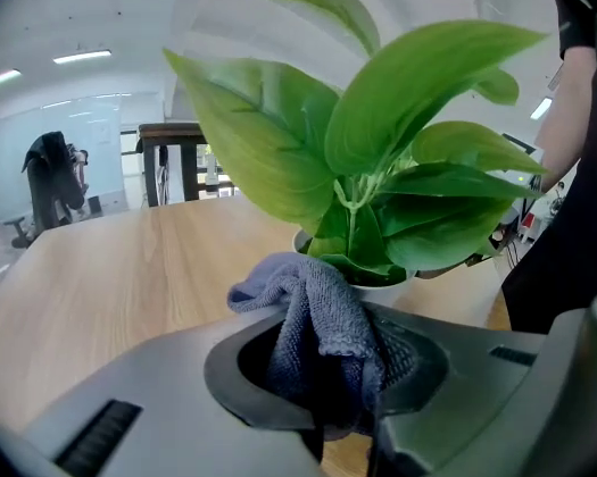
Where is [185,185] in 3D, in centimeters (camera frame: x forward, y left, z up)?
(60.0, 44.2, 19.5)

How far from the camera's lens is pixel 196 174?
1.984ft

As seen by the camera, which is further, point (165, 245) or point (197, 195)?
point (197, 195)

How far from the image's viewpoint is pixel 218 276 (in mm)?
244

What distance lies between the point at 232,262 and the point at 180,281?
83mm

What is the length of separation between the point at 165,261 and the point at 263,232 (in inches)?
7.69

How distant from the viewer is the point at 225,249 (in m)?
0.307

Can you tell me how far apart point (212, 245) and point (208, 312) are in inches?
6.18

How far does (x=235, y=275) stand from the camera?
0.249m

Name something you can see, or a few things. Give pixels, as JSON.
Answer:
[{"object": "crumpled grey-blue terry cloth", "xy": [313, 323]}]

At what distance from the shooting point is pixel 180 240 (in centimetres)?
32.3

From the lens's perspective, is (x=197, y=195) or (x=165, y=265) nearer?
(x=165, y=265)

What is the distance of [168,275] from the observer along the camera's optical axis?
233mm

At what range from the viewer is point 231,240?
13.24 inches

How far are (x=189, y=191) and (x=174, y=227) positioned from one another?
32.9 centimetres

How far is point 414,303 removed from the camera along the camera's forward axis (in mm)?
215

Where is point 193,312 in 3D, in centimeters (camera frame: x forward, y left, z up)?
(18.5, 12.4, -8.8)
